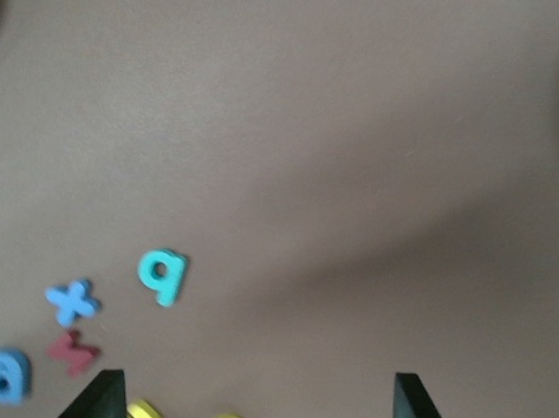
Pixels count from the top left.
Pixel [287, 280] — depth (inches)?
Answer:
From the viewpoint of this photo, pixel [287, 280] is 11.0 in away.
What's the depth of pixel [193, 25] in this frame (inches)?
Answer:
Pixel [193, 25] lies at roughly 10.2 in from the camera.
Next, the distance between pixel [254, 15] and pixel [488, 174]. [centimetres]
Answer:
The Euclidean distance from pixel [254, 15] to pixel [488, 174] measures 16.2 cm.
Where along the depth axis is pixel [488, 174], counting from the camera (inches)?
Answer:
Seen from the camera, pixel [488, 174] lies at a depth of 10.4 in.
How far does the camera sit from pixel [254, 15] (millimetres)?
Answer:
The camera is separated from pixel [254, 15] by 257 mm.
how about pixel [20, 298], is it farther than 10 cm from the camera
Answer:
yep
